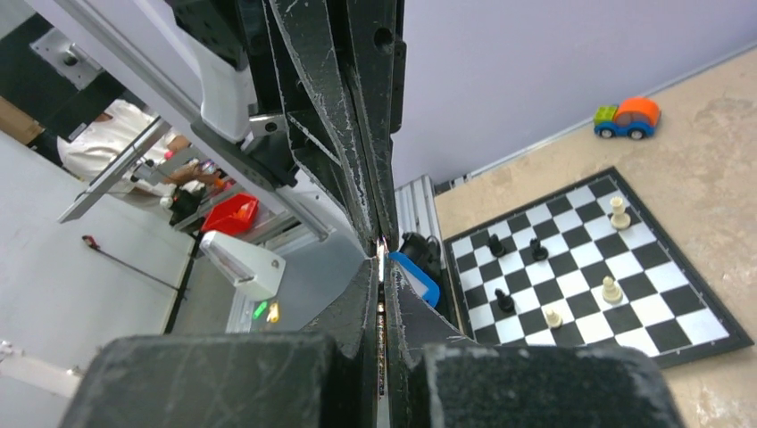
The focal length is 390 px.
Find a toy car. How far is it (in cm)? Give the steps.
Position in the image: (629, 119)
Endpoints: (627, 100), (627, 135)
Size in pixels = 135 - 100 = 35 px
Real size ≈ 6.1 cm
Distance = focal length * real size / size in pixels = 390 * 6.1 / 35 = 68.0 cm
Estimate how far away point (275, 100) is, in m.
0.19
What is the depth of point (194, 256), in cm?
304.5
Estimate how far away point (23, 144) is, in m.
2.30
